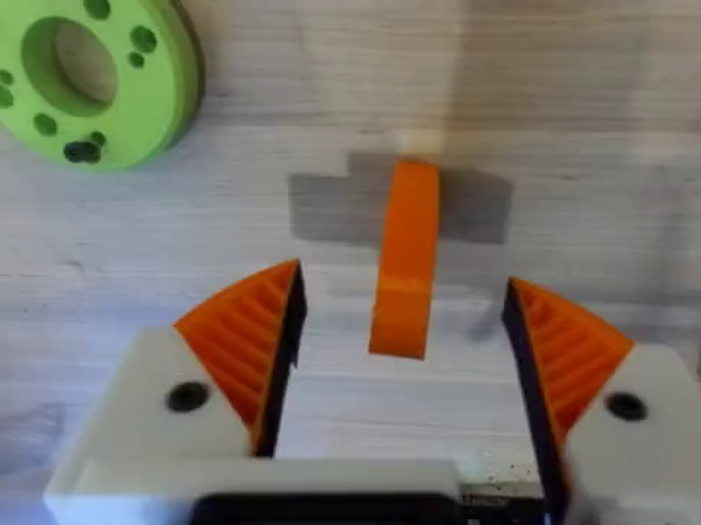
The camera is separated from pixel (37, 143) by 24.0 centimeters.
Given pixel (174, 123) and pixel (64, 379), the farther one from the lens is pixel (64, 379).
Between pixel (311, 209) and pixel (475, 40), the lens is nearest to pixel (475, 40).
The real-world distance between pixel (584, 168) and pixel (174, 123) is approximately 17.8 centimeters.
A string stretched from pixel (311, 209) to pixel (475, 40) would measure 10.6 centimeters.
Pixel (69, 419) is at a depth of 35.9 centimeters.
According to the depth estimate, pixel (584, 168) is 23.1 centimeters from the camera.
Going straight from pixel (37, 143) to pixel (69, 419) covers 19.7 centimeters.
